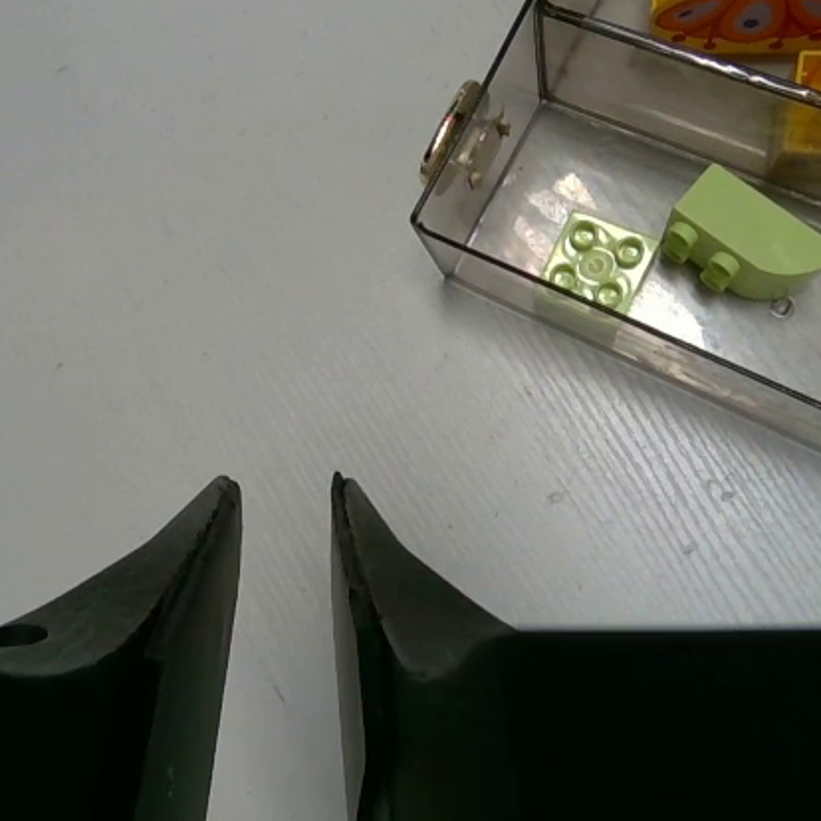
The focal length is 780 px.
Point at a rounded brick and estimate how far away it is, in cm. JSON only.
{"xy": [754, 240], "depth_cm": 23.9}
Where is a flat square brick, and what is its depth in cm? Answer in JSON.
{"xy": [597, 260], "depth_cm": 26.5}
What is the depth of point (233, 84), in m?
0.341
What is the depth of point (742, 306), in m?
0.268
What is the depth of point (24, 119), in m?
0.373
